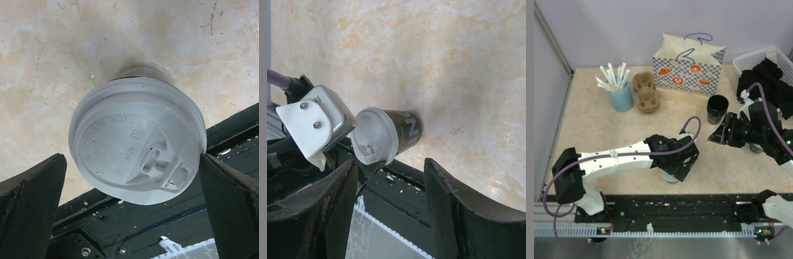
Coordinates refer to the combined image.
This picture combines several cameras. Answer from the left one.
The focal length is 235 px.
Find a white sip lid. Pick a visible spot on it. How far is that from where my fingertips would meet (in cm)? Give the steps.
Where the fingertips would meet: at (131, 160), depth ≈ 14.9 cm
White sip lid: at (137, 146), depth ≈ 14.4 cm
Ahead = object depth - fingertip depth = 14.4 - 14.9 = -0.5 cm
Right of the fingertips ≈ 0.4 cm
Down from the fingertips ≈ -0.9 cm
Straight-line distance = sqrt(ahead^2 + right^2 + down^2) = sqrt((-0.5)^2 + 0.4^2 + (-0.9)^2) = 1.1 cm
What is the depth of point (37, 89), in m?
0.244
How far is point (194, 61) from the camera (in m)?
0.219
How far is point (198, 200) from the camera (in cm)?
29.3
